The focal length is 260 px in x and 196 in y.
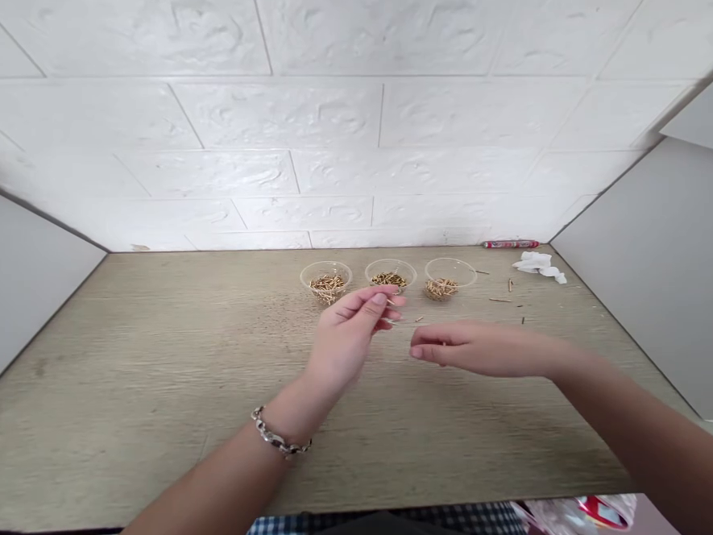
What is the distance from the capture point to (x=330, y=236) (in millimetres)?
445

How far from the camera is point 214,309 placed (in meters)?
0.36

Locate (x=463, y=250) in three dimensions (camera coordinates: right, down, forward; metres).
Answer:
(0.197, -0.042, 0.472)

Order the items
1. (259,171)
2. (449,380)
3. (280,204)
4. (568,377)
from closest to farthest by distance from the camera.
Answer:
1. (568,377)
2. (449,380)
3. (259,171)
4. (280,204)

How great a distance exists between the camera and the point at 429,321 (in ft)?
1.13

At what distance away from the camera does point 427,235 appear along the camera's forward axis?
1.493 feet

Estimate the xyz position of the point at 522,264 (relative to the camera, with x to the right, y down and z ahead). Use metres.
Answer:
(0.274, -0.006, 0.423)

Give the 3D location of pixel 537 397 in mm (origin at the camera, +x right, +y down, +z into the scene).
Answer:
(197, 187, 271)

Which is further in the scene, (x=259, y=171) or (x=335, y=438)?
(x=259, y=171)

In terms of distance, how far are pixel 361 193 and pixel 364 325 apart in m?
0.25

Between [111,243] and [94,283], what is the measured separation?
9.9 cm

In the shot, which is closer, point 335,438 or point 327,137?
point 335,438

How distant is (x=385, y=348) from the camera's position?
0.31 meters

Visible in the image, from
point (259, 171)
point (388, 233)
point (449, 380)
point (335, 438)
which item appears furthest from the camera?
point (388, 233)

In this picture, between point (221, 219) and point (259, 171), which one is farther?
point (221, 219)

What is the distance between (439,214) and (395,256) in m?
0.11

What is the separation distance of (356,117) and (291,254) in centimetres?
27.7

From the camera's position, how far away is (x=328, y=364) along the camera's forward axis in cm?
19.8

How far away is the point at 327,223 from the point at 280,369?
282 mm

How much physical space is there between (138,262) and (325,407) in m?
0.46

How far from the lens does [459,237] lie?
46.3 cm

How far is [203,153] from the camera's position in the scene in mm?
304

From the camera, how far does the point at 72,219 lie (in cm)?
39.3
